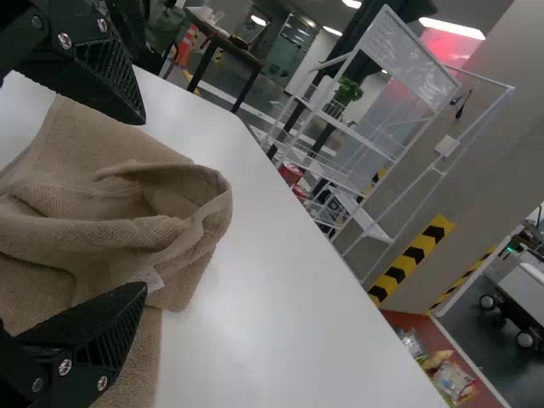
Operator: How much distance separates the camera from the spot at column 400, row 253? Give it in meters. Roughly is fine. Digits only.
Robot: 2.26
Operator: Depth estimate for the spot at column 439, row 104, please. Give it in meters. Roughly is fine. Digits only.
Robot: 1.85
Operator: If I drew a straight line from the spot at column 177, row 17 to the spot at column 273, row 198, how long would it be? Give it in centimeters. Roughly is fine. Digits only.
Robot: 224
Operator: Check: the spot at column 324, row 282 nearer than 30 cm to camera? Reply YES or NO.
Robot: NO
